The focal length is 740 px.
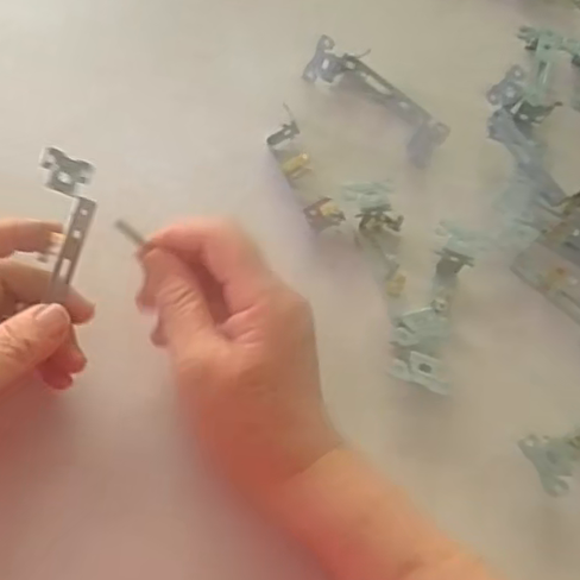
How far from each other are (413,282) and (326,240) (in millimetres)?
58

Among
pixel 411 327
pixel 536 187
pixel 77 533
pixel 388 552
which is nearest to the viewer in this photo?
pixel 388 552

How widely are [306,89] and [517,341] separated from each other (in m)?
0.21

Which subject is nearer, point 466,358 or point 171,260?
point 171,260

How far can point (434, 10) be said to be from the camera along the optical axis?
556 mm

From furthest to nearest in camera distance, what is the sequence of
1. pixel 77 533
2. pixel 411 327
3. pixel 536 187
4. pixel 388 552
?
pixel 536 187
pixel 411 327
pixel 77 533
pixel 388 552

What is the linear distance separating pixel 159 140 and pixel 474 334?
0.760 ft

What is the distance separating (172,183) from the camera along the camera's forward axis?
465 millimetres

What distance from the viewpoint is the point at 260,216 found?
0.46 meters

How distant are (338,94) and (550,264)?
17.7cm

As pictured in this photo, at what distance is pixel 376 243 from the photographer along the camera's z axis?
465 millimetres

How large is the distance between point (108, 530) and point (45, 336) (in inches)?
4.10

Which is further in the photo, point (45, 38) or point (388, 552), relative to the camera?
point (45, 38)

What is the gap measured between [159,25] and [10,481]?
0.33 m

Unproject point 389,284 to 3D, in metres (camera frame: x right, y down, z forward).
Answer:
(0.058, -0.003, 0.450)

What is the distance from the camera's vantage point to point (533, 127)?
51.7 centimetres

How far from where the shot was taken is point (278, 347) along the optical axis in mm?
339

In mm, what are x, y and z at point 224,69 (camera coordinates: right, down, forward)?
(-46, -153, 507)

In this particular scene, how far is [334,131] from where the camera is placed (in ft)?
1.64

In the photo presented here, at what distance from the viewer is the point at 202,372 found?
0.33 metres

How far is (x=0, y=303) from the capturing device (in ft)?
1.20

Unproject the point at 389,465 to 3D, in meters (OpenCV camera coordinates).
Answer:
(0.051, 0.092, 0.397)

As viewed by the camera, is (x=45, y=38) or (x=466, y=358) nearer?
(x=466, y=358)
